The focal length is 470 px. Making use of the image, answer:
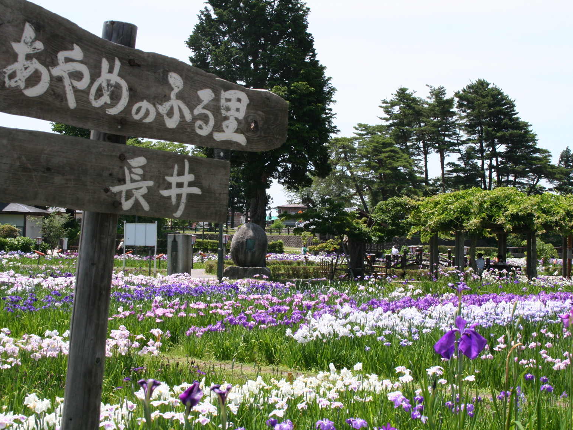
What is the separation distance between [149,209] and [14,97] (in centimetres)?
67

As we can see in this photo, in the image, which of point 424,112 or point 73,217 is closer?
point 73,217

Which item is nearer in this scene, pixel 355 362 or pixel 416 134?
pixel 355 362

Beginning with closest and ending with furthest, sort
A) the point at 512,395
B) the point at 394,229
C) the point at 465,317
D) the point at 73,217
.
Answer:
the point at 512,395
the point at 465,317
the point at 394,229
the point at 73,217

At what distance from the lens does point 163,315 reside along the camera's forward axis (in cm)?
567

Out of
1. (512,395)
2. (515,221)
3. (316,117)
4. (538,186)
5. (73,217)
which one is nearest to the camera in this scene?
(512,395)

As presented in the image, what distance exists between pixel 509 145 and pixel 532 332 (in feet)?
134

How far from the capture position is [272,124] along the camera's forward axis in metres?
2.57

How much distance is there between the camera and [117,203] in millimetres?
2056

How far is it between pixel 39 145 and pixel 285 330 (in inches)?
148

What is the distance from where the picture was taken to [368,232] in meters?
15.0

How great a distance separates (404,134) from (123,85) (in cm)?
4248

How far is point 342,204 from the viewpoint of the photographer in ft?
49.8

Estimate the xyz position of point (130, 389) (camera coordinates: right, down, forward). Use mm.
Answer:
(-1008, 1122, 3067)

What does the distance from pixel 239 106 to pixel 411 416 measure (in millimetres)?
1748

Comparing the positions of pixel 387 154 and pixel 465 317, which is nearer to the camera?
pixel 465 317

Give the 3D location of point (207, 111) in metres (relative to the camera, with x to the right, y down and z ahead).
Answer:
(-0.39, -0.51, 2.35)

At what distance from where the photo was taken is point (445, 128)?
41901 millimetres

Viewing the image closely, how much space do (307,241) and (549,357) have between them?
34.3 m

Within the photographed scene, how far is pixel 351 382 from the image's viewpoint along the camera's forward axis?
2.72 meters

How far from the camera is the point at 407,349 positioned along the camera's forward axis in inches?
158

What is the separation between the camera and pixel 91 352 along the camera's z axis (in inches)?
82.9

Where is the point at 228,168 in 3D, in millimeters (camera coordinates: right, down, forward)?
(-291, -231, 2376)
